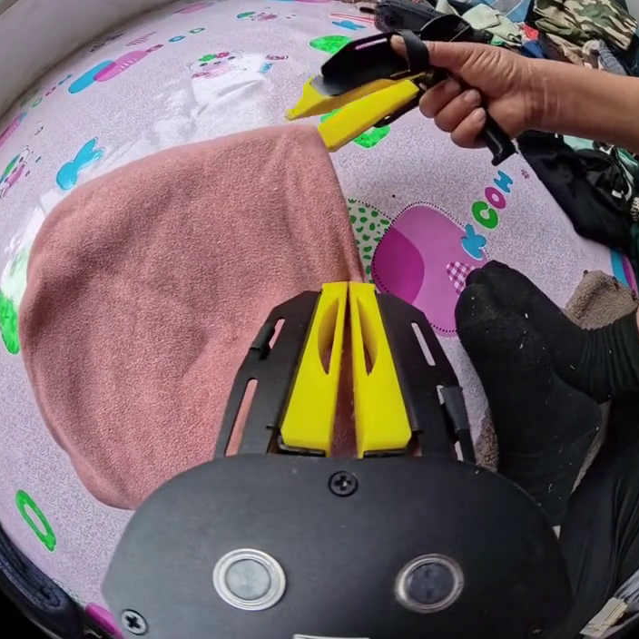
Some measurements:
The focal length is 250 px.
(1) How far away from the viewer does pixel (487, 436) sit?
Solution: 241 mm
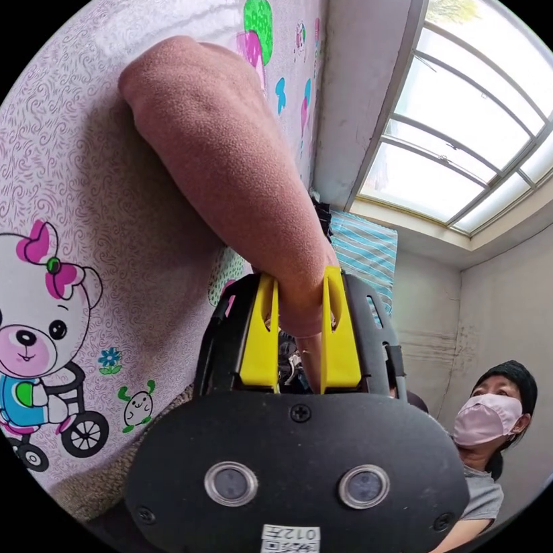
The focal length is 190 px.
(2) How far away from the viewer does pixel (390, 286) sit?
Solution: 1946 mm
